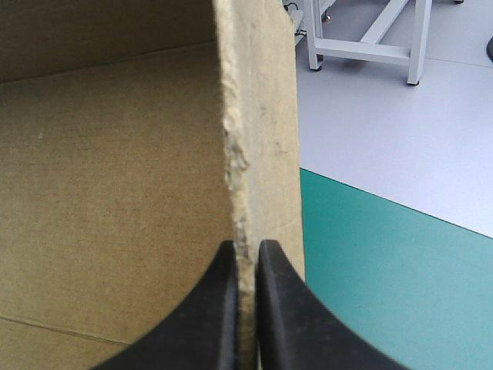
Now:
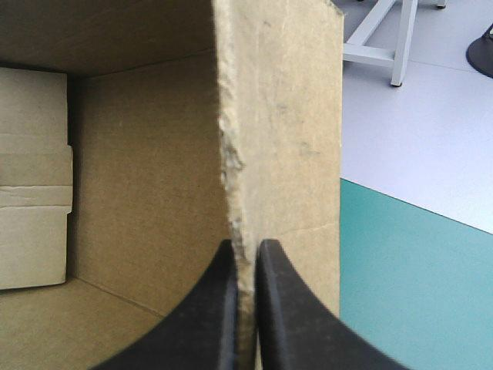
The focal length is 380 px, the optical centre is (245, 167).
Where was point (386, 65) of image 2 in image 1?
[402, 63]
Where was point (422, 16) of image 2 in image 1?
[440, 11]
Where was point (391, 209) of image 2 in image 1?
[396, 216]
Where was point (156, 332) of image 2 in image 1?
on the gripper
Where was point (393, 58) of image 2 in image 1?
[409, 56]
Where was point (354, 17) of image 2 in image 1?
[367, 15]
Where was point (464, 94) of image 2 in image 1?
[485, 91]
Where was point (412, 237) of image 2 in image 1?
[417, 247]
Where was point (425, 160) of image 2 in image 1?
[444, 161]
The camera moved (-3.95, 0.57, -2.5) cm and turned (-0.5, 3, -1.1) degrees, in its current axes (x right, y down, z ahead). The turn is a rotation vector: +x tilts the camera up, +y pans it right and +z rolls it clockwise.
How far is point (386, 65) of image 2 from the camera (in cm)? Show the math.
Match in image 1: (402, 63)
Lens distortion: small
Without the rotation = (402, 63) rotated by (0.5, -3, 1.1) degrees = (381, 64)
Parallax in x = 381 - 386 = -5 px, too small to triangulate
Depth by eye ≈ 231.1 cm
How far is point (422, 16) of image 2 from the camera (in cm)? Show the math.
Match in image 1: (440, 11)
Lens distortion: small
Without the rotation = (440, 11) rotated by (0.5, -3, 1.1) degrees = (419, 15)
Parallax in x = 419 - 422 = -3 px, too small to triangulate
Depth by eye ≈ 282.3 cm
